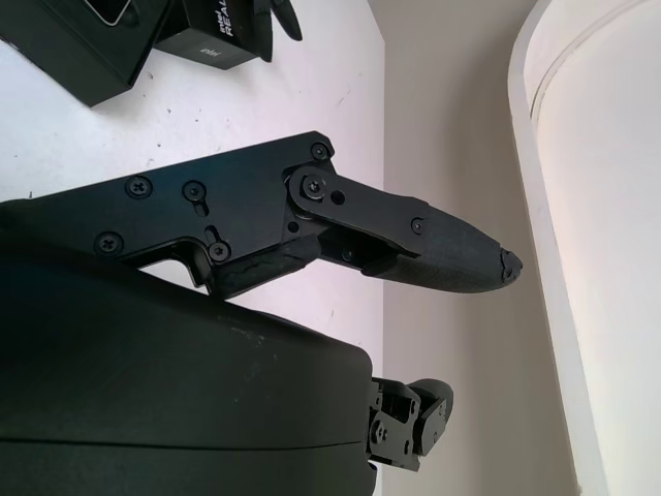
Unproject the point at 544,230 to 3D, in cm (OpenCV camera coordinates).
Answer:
(23.7, -2.1, 46.7)

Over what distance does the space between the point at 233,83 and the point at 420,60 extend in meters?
0.526

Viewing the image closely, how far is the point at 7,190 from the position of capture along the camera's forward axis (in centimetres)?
19.9

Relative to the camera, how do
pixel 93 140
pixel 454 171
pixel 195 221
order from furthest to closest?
pixel 454 171 → pixel 93 140 → pixel 195 221

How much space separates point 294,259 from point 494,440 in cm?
48.2

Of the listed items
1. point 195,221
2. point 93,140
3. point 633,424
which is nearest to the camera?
point 195,221

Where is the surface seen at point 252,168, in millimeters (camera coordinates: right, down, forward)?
(-18, -16, 84)

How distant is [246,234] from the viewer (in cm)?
8.0

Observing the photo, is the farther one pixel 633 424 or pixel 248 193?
pixel 633 424

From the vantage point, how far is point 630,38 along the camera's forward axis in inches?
23.22

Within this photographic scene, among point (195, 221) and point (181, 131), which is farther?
point (181, 131)

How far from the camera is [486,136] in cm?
64.4

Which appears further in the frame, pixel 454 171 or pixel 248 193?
pixel 454 171

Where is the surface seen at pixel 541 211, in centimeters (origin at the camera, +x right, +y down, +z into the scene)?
(23.8, -4.4, 47.7)

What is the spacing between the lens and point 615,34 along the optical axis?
60.4cm

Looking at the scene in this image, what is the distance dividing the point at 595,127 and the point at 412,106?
30.0 cm

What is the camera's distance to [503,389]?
48.4 cm

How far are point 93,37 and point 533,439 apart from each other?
1.737 ft

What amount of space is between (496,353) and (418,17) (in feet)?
2.225

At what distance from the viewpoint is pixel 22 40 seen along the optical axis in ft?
0.663

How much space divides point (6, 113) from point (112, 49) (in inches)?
2.42

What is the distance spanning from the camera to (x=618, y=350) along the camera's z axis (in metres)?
0.463

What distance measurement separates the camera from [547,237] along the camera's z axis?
1.519 feet
